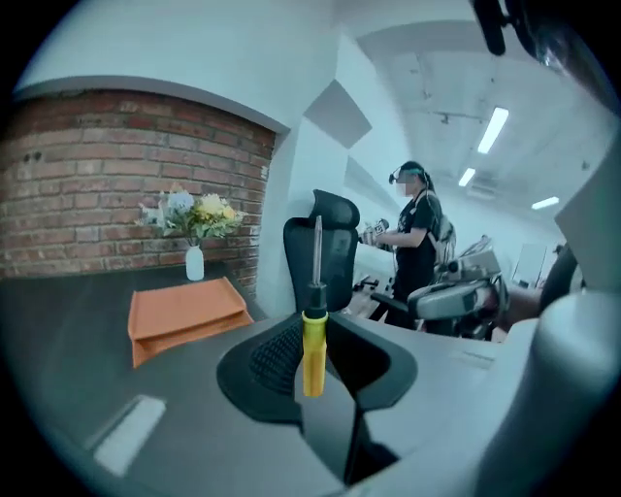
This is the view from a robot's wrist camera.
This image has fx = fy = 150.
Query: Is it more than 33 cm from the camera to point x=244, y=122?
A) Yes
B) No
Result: A)
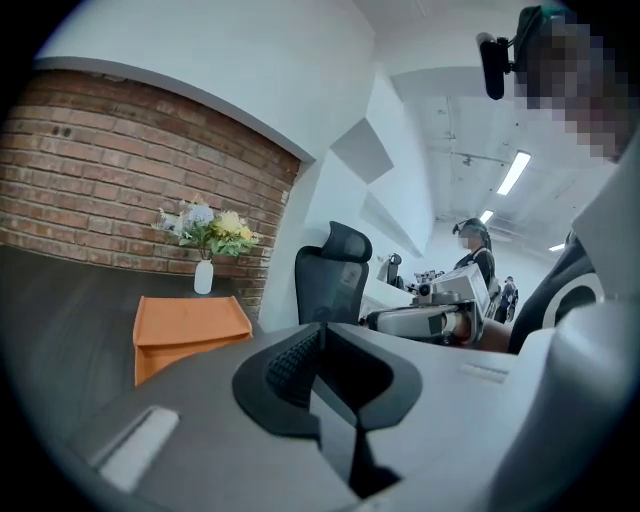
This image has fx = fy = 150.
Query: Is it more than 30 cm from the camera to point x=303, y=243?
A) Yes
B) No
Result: A)
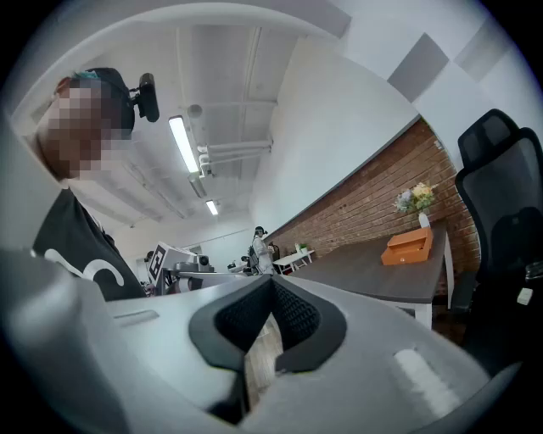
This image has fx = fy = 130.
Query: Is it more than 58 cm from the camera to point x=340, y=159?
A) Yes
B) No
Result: A)
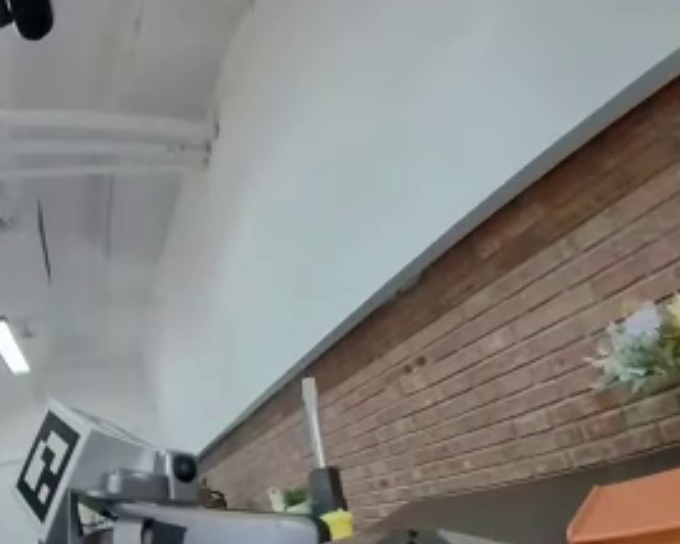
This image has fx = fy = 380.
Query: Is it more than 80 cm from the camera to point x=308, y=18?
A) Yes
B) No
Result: A)
